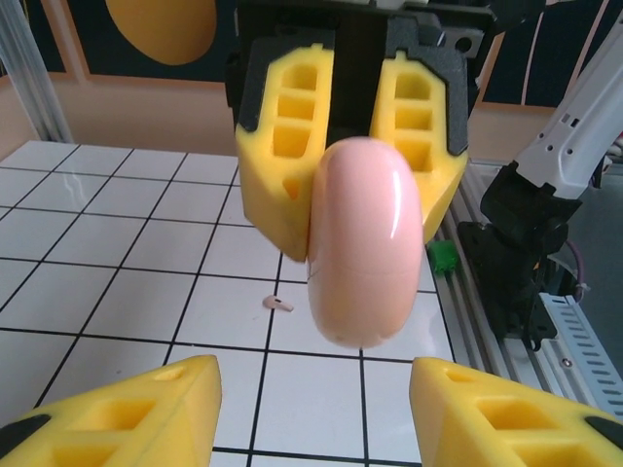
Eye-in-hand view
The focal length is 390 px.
Prompt: What's the distance from my viewpoint to the pink case at <365, 243>? (in centimeters) Roughly is fine.
Response: The camera is 7cm from the pink case at <365, 243>.

Prompt: Need to know the nearer one: point <112, 232> or point <297, 449>.
Response: Pretty sure it's point <297, 449>.

Prompt: does the camera sit more than 12cm from point <331, 157>
Yes or no?
Response: No.

Prompt: If I'm looking through this camera, how far away is point <320, 105>? (in centimeters) Roughly is fine.
Response: That's 11cm.

Prompt: Tell me the distance from the viewpoint to point <424, 429>. (in centimeters) Roughly is fine.
Response: Looks like 8cm.

